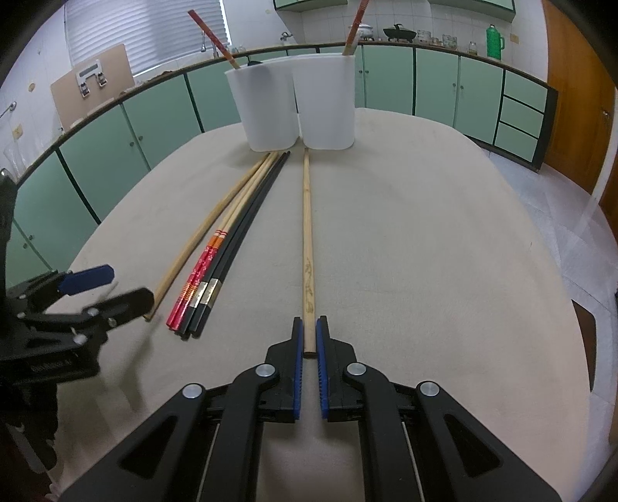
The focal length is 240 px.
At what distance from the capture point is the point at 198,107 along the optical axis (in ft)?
3.698

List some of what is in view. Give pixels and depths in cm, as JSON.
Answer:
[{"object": "long bamboo chopstick", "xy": [307, 232], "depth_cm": 16.8}]

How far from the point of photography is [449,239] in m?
0.150

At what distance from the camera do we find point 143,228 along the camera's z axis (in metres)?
0.214

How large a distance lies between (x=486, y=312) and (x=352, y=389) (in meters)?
0.100

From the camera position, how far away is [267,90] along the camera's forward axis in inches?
8.17

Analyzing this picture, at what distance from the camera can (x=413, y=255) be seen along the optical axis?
14.6 centimetres

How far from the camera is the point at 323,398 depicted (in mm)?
70

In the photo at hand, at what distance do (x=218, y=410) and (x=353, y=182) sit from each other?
204mm

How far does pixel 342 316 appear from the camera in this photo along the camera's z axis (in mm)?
126

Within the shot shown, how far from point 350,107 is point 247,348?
255mm

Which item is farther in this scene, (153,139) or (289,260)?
(153,139)

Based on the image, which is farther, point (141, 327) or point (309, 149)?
point (309, 149)

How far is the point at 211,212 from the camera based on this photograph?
203mm

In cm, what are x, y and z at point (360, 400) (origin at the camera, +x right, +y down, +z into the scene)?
(1.7, 4.5, 6.7)

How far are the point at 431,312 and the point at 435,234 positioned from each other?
2.55 inches

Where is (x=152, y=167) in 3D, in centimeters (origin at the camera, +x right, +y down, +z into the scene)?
(-92.8, -57.0, 109.8)

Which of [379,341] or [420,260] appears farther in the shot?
[420,260]
